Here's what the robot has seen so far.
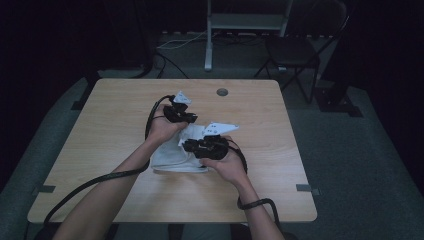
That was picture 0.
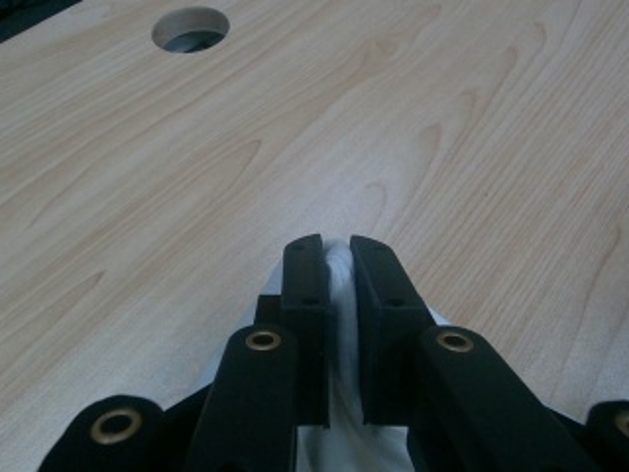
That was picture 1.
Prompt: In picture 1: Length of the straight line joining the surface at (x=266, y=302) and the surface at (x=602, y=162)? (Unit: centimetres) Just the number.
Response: 19.9

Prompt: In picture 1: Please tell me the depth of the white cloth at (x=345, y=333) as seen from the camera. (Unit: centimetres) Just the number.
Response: 9.0

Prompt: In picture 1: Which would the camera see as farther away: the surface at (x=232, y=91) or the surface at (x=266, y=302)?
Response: surface at (x=232, y=91)

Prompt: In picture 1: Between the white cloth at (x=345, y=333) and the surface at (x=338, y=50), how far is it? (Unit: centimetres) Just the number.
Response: 21.3

